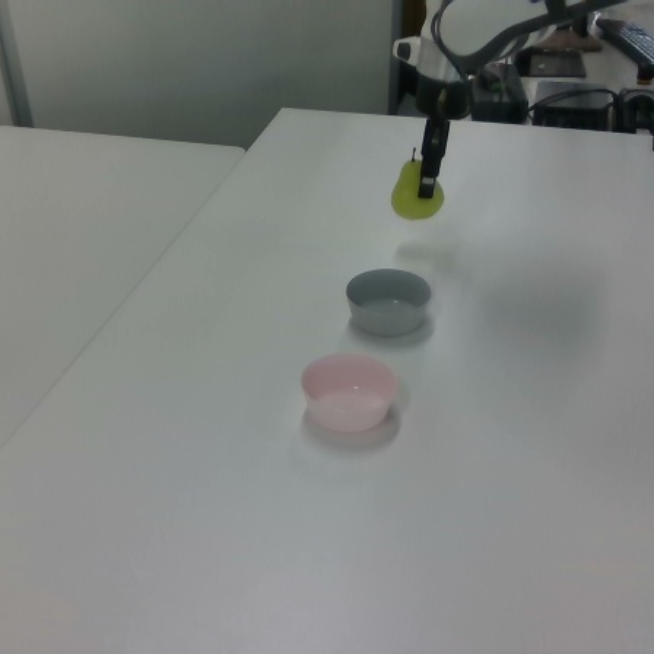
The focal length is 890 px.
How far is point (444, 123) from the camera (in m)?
1.257
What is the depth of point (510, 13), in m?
1.029
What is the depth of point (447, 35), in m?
1.081
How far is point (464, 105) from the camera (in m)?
1.254
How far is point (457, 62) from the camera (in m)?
1.099
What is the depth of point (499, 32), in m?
1.044
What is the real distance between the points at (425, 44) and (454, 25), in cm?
14.5
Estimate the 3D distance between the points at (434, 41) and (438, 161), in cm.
16.2
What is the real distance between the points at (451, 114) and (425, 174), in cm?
9.0
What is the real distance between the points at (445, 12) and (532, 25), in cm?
10.8
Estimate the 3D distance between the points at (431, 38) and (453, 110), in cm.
10.5
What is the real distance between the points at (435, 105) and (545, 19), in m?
0.249
